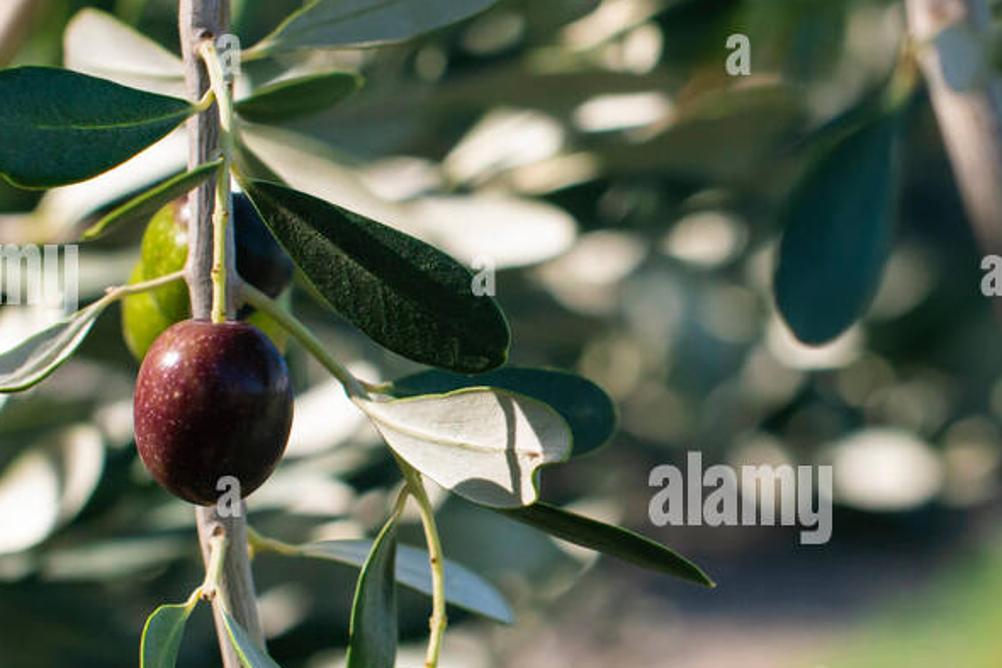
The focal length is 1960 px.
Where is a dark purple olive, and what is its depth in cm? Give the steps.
Pixel: (211, 410)
Edges: (201, 502), (223, 323)
Span in the image = sqrt((223 - 201)^2 + (502 - 323)^2) = 180 px
Real span: about 2.0 cm
Distance from the camera = focal length * real span / span in the image = 1960 * 2.0 / 180 = 21.8 cm
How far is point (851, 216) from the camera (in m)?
0.248
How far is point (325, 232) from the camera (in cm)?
22.3
